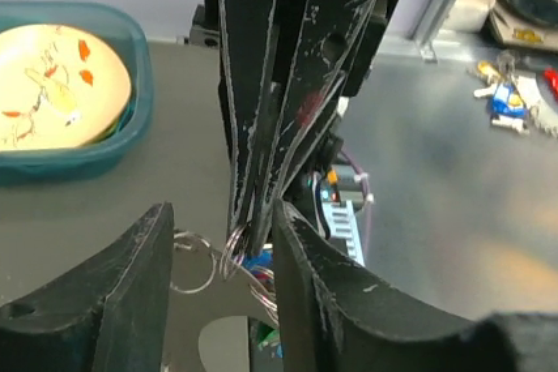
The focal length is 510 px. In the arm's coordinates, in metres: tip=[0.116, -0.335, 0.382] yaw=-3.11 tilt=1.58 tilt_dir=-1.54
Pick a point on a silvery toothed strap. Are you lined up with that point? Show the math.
Silvery toothed strap: pixel (212, 289)
Going straight down, the gripper lands at: (209, 290)
Offset right in the image: about 0.002 m
Offset up in the image: about 0.000 m
Image right, in the arm's axes = (cos(yaw), sin(yaw)) = (cos(-3.11), sin(-3.11)) = (-1.000, -0.032)
Image up, in the arm's axes = (-sin(yaw), cos(yaw)) = (0.032, -1.000)
Move = offset right * image right + offset up * image up = 0.002 * (-1.000, -0.032) + 0.000 * (0.032, -1.000) = (-0.002, 0.000) m
Target = tip + move = (0.116, -0.335) + (-0.002, 0.000) = (0.114, -0.335) m
Distance to move = sqrt((-0.002)^2 + 0.000^2) = 0.002 m
Lined up (within 0.02 m)? 0.002 < 0.02, so yes
